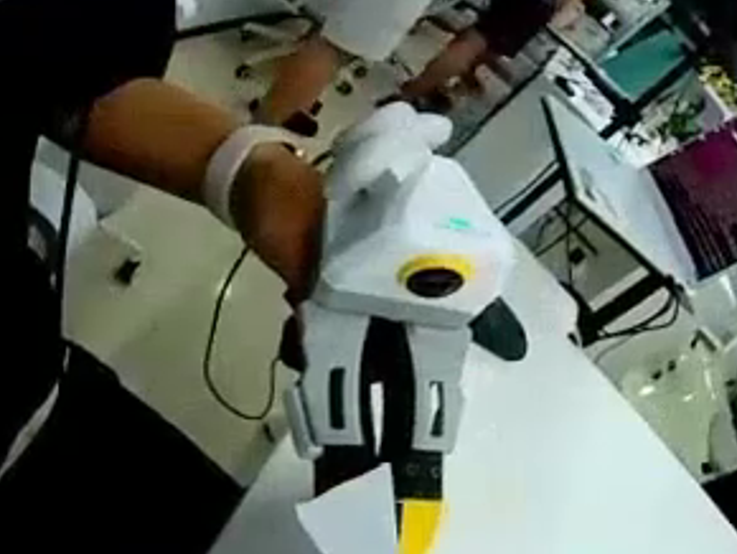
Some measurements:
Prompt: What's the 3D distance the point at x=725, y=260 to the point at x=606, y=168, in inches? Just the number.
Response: 9.1

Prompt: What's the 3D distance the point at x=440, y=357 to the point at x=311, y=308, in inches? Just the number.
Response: 2.5

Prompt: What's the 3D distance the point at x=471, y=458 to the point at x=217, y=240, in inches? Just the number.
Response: 46.5

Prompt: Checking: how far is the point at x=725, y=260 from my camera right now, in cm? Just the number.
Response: 64.3

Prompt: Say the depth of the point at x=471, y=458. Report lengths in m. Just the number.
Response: 0.436

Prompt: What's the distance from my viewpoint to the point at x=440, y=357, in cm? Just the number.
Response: 24.1

